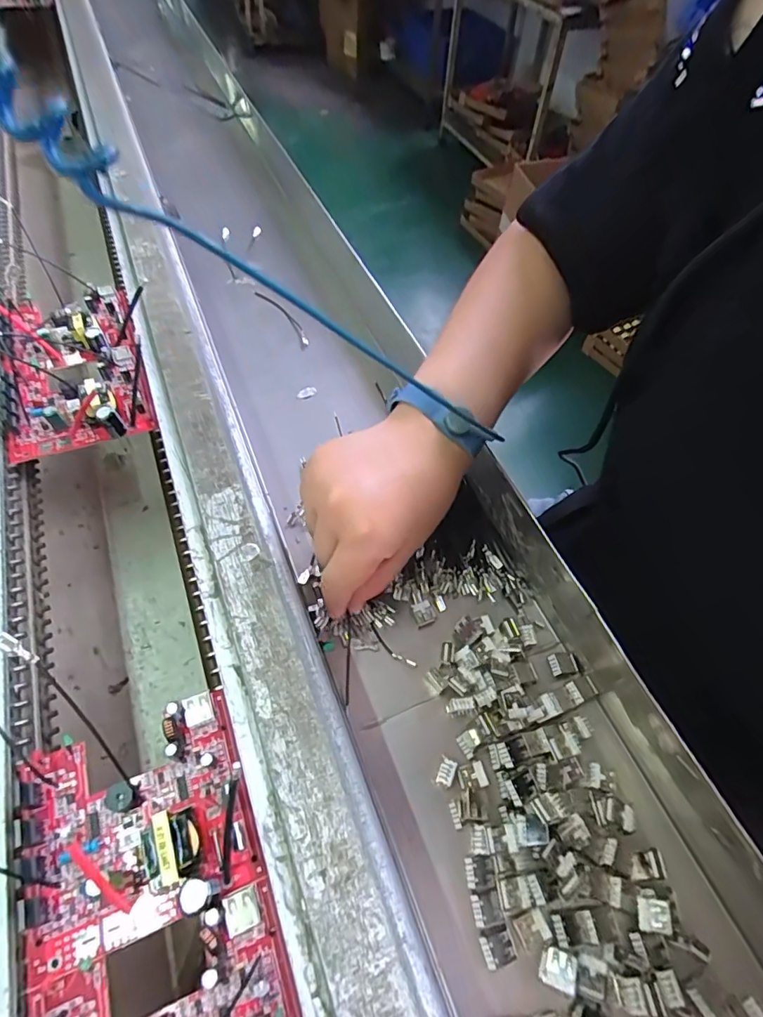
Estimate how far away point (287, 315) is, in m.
0.501
